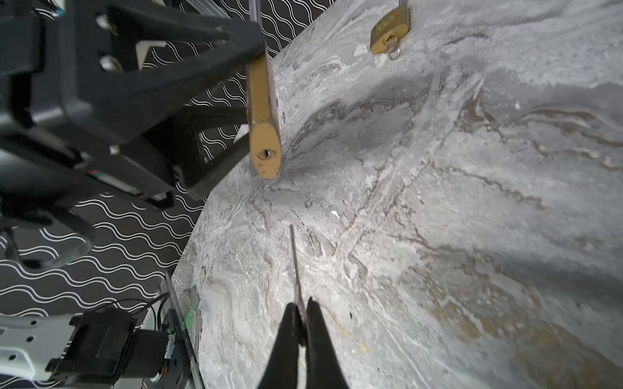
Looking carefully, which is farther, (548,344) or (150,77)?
(548,344)

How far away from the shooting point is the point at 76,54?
73 mm

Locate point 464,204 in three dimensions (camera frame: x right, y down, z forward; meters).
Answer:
(0.103, 0.006, 0.154)

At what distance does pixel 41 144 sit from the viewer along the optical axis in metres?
0.077

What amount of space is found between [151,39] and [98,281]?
0.701 meters

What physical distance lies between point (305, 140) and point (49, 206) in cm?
28.4

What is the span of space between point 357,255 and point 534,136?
140mm

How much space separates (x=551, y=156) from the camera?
0.132 meters

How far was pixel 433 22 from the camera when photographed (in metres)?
0.243

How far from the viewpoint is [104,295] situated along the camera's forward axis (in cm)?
55.5

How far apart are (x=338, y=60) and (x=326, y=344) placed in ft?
1.307

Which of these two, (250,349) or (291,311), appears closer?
(291,311)

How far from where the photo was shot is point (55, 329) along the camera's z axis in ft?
0.919

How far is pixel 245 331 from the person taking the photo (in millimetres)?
271

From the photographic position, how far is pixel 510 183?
0.141 metres

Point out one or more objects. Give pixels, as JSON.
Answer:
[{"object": "thin key", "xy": [295, 267]}]

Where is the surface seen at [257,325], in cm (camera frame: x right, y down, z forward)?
(-6.3, 14.2, 25.9)

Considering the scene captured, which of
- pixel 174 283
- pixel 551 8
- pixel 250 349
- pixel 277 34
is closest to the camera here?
pixel 551 8
